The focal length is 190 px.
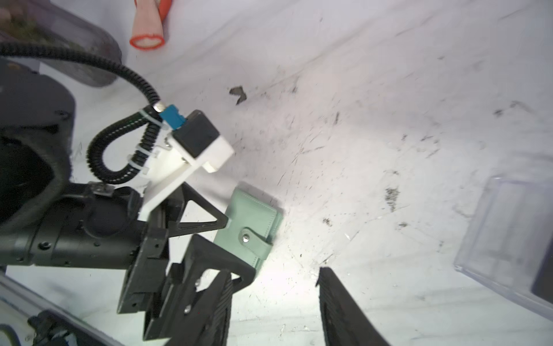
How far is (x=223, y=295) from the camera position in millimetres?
82

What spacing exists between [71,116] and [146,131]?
46mm

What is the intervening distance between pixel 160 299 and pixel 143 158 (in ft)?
0.34

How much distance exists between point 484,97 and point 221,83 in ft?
1.13

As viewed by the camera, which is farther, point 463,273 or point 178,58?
point 178,58

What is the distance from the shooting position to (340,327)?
0.07 m

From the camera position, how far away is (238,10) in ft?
1.05

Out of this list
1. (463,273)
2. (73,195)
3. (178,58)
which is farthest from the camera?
(178,58)

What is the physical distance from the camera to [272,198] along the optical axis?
0.928 ft

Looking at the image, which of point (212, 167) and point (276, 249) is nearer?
point (212, 167)

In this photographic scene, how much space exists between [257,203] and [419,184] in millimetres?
210

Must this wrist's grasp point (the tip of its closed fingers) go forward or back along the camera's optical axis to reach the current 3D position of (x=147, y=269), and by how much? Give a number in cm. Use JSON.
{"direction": "forward", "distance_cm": 5.2}

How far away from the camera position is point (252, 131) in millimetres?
297

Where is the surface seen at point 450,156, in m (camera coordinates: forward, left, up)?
(0.228, -0.209, 0.014)

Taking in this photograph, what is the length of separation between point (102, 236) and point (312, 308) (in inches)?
9.82

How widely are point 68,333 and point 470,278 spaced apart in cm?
65.8

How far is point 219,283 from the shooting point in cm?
8.3

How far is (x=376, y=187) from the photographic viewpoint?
247 millimetres

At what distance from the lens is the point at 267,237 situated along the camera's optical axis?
0.28 meters

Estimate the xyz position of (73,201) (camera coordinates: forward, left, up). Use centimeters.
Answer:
(14.3, 14.7, -2.2)

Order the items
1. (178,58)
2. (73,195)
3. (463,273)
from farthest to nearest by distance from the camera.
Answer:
(178,58) → (463,273) → (73,195)

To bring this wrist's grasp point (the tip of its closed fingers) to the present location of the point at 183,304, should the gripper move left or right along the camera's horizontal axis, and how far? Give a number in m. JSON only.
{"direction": "left", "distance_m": 0.065}

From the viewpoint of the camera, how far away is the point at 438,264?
0.23 m

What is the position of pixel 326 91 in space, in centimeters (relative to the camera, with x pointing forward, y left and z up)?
(27.1, -7.4, 10.1)

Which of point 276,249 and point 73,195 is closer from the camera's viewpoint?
point 73,195

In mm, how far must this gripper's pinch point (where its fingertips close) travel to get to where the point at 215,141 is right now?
116

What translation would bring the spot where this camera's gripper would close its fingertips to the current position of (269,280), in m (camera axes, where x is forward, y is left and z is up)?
(0.183, 0.006, -0.098)
